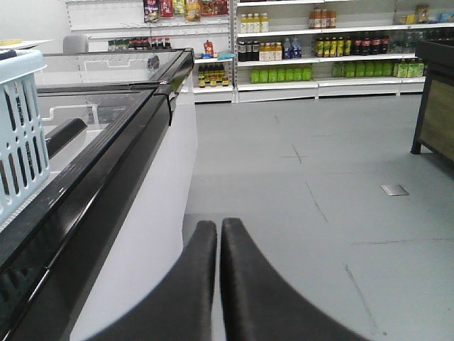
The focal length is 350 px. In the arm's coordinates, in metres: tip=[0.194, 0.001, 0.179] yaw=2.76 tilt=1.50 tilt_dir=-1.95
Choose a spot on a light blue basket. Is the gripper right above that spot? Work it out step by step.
Light blue basket: pixel (19, 135)
Going straight down, the gripper lands at: (219, 242)
Gap right in the image ≈ -0.202 m
Gap up in the image ≈ 0.244 m
Image right, in the arm's axes = (cos(yaw), sin(yaw)) = (cos(2.76), sin(2.76)) = (-0.928, 0.372)
Image up, in the arm's axes = (-sin(yaw), cos(yaw)) = (-0.372, -0.928)
Move = gap right × image right + gap up × image up = -0.202 × (-0.928, 0.372) + 0.244 × (-0.372, -0.928) = (0.097, -0.302) m
Goal = tip + move = (0.194, 0.001) + (0.097, -0.302) = (0.291, -0.301) m
Length of the move = √(0.097² + (-0.302)²) = 0.317 m
Lined up (within 0.02 m)? 0.317 ≥ 0.02, so no
